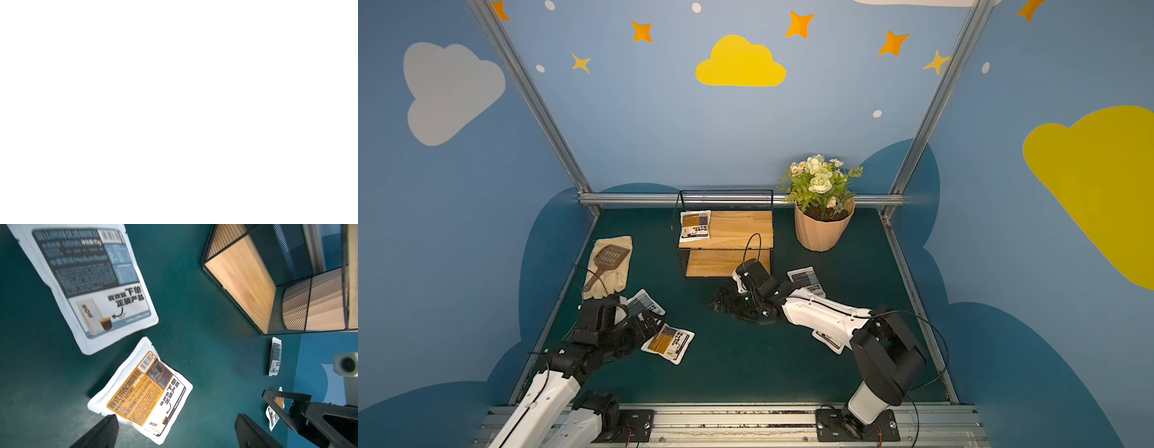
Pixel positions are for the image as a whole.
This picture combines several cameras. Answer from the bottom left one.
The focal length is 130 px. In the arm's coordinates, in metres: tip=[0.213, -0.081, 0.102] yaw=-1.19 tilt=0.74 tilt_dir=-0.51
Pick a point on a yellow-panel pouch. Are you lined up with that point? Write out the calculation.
Yellow-panel pouch: pixel (143, 390)
Going straight down, the gripper lands at: (140, 382)
Error right in the image ≈ 0.003 m
Error up in the image ≈ -0.010 m
Image right, in the arm's axes = (cos(yaw), sin(yaw)) = (cos(-1.19), sin(-1.19)) = (0.372, -0.928)
Image up, in the arm's axes = (-sin(yaw), cos(yaw)) = (0.928, 0.372)
Move = error right × image right + error up × image up = 0.003 × (0.372, -0.928) + (-0.010) × (0.928, 0.372) = (-0.008, -0.007) m
New position = tip + move = (0.213, -0.081) + (-0.008, -0.007) = (0.205, -0.088) m
Distance to move = √((-0.008)² + (-0.007)²) = 0.011 m
Lined up (within 0.02 m)? 0.011 < 0.02, so yes
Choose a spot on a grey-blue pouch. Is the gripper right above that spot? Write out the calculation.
Grey-blue pouch: pixel (90, 282)
Going straight down, the gripper lands at: (140, 382)
Error right in the image ≈ -0.051 m
Error up in the image ≈ 0.109 m
Image right, in the arm's axes = (cos(yaw), sin(yaw)) = (cos(-1.19), sin(-1.19)) = (0.372, -0.928)
Image up, in the arm's axes = (-sin(yaw), cos(yaw)) = (0.928, 0.372)
Move = error right × image right + error up × image up = -0.051 × (0.372, -0.928) + 0.109 × (0.928, 0.372) = (0.082, 0.088) m
New position = tip + move = (0.213, -0.081) + (0.082, 0.088) = (0.295, 0.007) m
Distance to move = √(0.082² + 0.088²) = 0.120 m
Lined up (within 0.02 m)? 0.120 ≥ 0.02, so no
